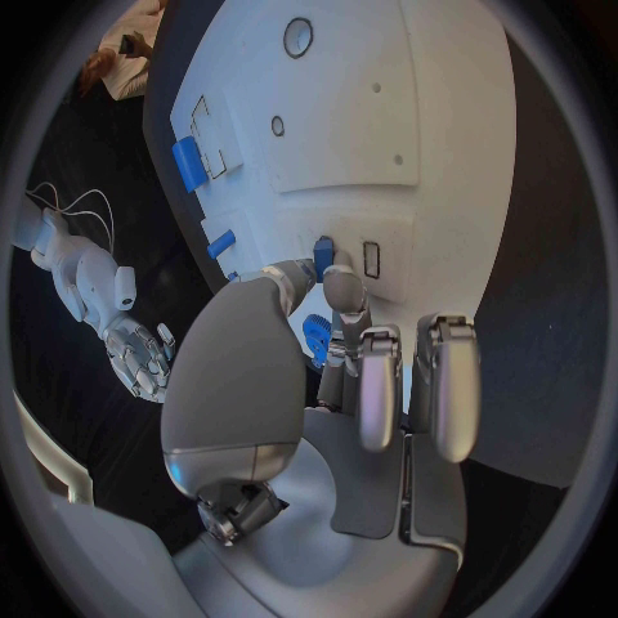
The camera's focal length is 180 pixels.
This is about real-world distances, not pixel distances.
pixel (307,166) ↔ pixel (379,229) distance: 5.8 centimetres
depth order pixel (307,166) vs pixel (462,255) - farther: pixel (307,166)
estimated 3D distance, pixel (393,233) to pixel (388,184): 2.3 centimetres
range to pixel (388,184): 8.2 centimetres
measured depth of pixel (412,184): 7.0 centimetres
